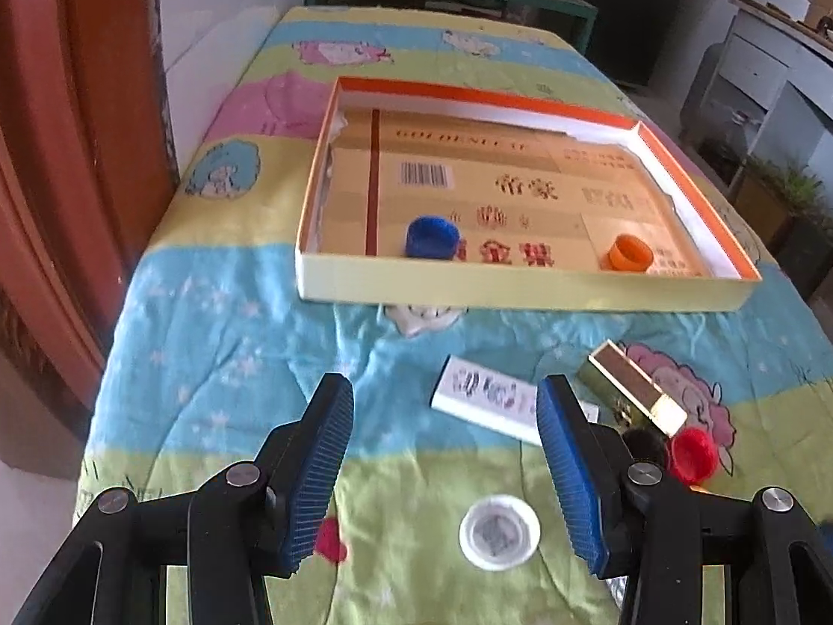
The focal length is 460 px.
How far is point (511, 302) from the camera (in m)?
0.248
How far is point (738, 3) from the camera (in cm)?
117.7
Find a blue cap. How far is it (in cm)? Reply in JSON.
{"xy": [433, 236], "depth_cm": 27.4}
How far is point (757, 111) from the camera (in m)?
1.304
